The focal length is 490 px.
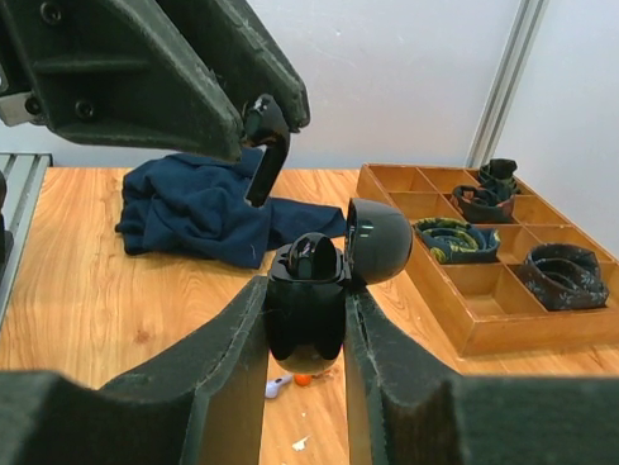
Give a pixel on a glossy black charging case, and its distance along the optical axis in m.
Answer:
(305, 321), 0.124 m

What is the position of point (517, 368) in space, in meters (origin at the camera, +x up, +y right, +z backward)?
(-0.136, 0.208, -0.486)

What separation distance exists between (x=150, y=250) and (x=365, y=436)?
510 mm

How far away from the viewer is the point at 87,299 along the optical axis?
1.579ft

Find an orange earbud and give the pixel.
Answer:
(304, 378)

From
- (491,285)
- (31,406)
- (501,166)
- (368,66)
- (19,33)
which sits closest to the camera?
(31,406)

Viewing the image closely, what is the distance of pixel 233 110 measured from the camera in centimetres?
12.4

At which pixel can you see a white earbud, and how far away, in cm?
(276, 387), 41.5 cm

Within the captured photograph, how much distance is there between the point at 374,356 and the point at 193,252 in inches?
19.17

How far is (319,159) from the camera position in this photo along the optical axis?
0.836m

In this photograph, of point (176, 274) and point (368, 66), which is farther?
point (368, 66)

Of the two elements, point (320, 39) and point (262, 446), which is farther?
point (320, 39)

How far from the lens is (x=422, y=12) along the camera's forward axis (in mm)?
752

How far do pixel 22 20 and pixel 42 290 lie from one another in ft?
1.298

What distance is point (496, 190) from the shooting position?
2.216ft

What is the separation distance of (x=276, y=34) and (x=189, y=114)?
629mm

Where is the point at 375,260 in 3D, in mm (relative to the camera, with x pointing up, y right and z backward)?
(-7, 17, -126)

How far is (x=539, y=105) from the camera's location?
0.790 metres

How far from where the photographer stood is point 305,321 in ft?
0.406

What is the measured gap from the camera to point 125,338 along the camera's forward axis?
0.447 m
